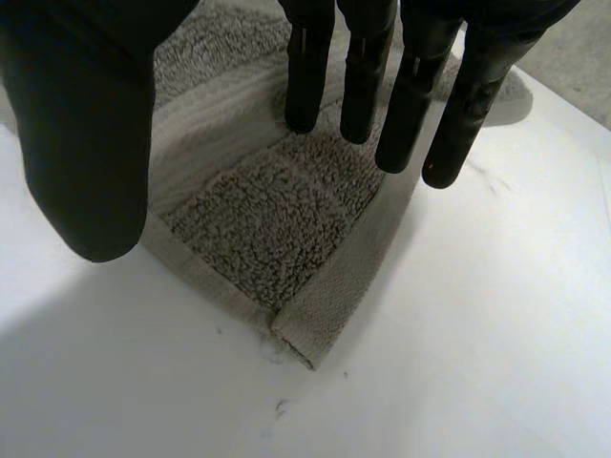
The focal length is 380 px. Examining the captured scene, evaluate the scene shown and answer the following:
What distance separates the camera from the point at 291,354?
117 millimetres

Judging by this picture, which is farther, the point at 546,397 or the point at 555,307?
the point at 555,307

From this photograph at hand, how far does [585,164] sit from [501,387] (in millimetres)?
311

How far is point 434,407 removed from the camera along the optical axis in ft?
0.407

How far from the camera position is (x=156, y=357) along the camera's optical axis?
0.331 ft

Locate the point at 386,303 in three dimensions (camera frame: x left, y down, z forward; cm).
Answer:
(-3.2, 3.0, 14.3)

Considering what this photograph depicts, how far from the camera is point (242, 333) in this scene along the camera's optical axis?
11.4 cm

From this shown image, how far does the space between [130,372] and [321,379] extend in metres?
0.055

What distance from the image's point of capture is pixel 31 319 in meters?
0.093

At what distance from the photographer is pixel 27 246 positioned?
103 millimetres

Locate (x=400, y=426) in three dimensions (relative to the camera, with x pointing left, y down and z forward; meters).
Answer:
(-0.031, 0.063, 0.118)

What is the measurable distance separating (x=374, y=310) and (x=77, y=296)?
9.6 centimetres

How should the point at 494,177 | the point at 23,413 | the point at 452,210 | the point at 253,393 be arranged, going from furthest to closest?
the point at 494,177 > the point at 452,210 > the point at 253,393 > the point at 23,413

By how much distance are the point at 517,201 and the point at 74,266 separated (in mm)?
248

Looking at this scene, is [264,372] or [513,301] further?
[513,301]

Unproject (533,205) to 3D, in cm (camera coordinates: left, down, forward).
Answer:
(-15.4, -1.4, 24.9)

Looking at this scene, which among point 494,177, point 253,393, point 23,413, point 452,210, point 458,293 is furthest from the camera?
point 494,177

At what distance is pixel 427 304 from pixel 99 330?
11.7 cm

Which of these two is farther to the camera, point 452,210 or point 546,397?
point 452,210

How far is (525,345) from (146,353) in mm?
152

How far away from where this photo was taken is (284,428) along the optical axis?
0.102 metres

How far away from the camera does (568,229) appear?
24.8 centimetres

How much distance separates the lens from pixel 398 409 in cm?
11.8
